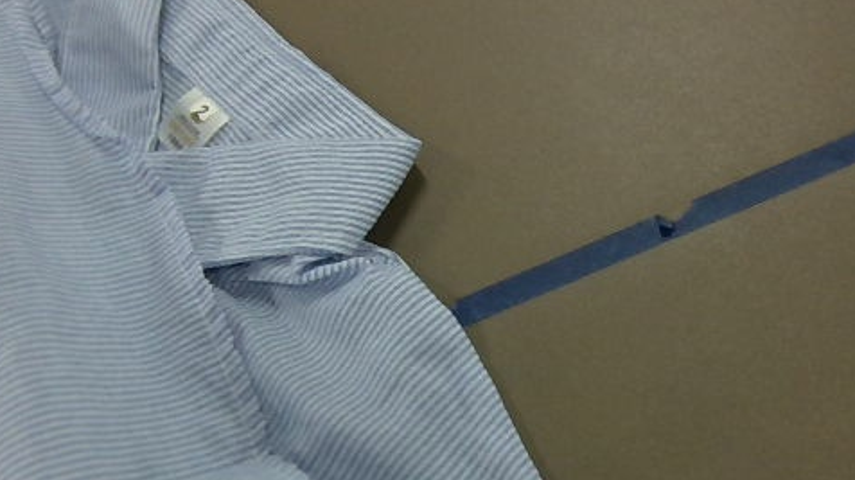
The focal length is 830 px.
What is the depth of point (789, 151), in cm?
25.5
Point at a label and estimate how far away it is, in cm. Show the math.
Position in the image: (194, 119)
Opposite edges: (169, 147), (213, 99)
Span in the image = sqrt((213 - 169)^2 + (147 - 99)^2) = 65 px
Physical span ≈ 2.4 cm
Depth = focal length * physical span / span in the image = 830 * 2.4 / 65 = 30.6 cm
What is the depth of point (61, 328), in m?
0.24
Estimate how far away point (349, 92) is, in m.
0.30
